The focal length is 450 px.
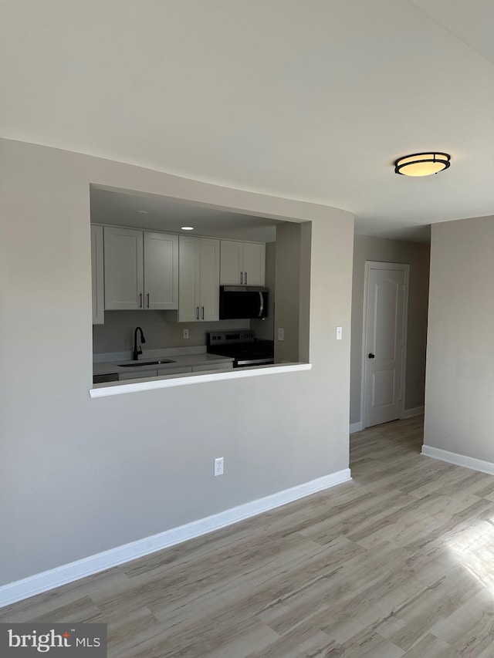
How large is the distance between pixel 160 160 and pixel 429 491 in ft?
10.8

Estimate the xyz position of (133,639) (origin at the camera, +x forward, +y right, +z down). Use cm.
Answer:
(207, -53, 144)

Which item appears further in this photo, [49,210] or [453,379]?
[453,379]

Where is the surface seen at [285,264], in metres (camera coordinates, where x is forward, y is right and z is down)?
(3.98, 0.34, -0.57)

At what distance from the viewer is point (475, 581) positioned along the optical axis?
2.53m

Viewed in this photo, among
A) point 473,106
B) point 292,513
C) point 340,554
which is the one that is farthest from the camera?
point 292,513

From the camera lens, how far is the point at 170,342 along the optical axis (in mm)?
5293

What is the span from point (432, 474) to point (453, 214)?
237cm

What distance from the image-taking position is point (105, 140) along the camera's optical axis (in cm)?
216

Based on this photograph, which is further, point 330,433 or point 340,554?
point 330,433

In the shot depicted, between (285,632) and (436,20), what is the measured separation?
247cm

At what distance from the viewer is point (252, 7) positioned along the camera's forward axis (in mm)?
1173

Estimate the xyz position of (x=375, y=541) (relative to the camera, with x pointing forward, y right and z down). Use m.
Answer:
(2.95, 0.85, 1.41)

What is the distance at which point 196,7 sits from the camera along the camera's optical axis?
118cm

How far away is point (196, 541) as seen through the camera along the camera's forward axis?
2.92m

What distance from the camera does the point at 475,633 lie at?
212 cm

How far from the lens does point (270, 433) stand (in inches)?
134

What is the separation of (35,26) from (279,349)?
10.6ft

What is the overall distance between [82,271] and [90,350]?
1.44 feet

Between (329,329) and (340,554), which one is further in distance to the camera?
(329,329)

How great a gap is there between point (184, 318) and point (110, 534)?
2.72 meters

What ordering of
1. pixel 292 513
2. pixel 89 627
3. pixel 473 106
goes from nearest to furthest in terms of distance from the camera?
pixel 473 106, pixel 89 627, pixel 292 513

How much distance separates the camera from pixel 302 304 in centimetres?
366
